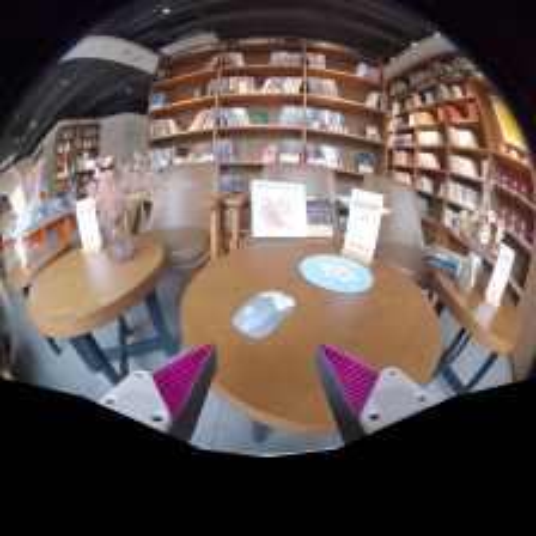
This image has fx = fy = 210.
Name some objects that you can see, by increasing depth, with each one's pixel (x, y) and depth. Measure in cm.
- round wooden side table: [273, 381], 25.5 cm
- gray computer mouse: [264, 312], 33.9 cm
- glass vase: [120, 247], 51.3 cm
- blue round mouse pad: [333, 273], 52.9 cm
- white sign stand: [364, 216], 56.8 cm
- white framed picture: [278, 209], 102.2 cm
- book: [319, 214], 109.7 cm
- brown leather chair: [400, 238], 114.6 cm
- brown leather chair: [187, 218], 118.3 cm
- book: [257, 118], 177.7 cm
- book: [269, 151], 197.2 cm

